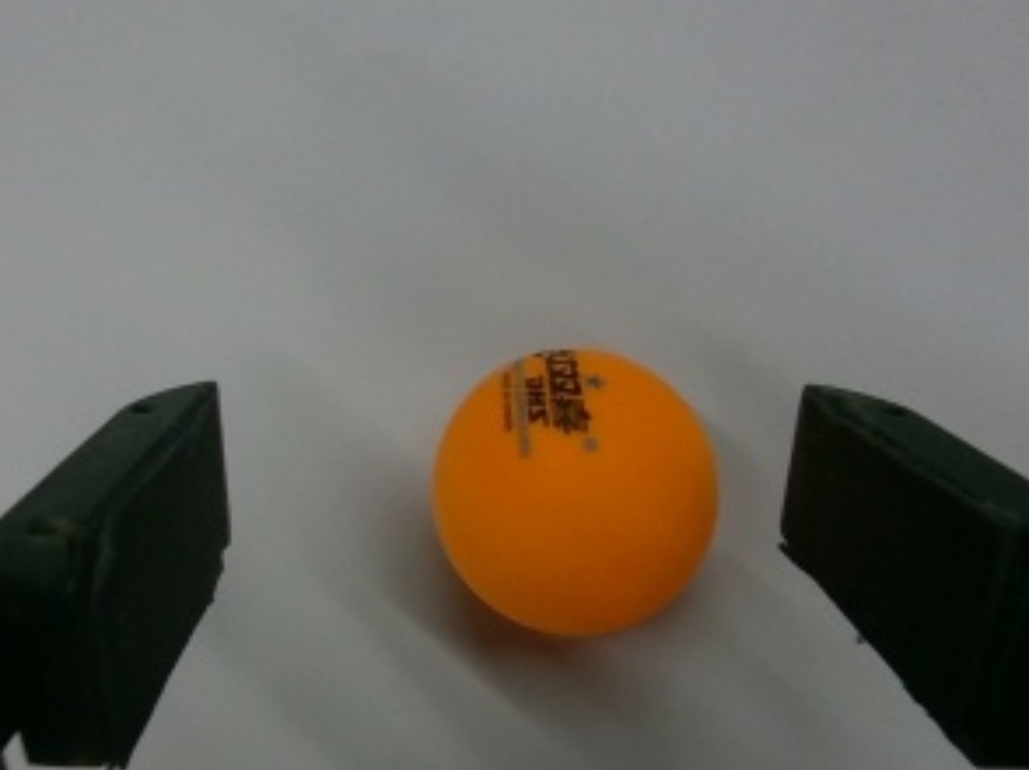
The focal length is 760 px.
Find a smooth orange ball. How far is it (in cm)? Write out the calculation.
Position in the image: (575, 470)
Opposite edges: (575, 351), (575, 635)
Size in pixels = 635 − 351 = 284 px
Real size ≈ 3.7 cm
Depth = focal length × real size / size in pixels = 760 × 3.7 / 284 = 9.9 cm
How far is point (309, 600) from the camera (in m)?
0.123
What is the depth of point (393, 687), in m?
0.118
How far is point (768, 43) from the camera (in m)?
0.160
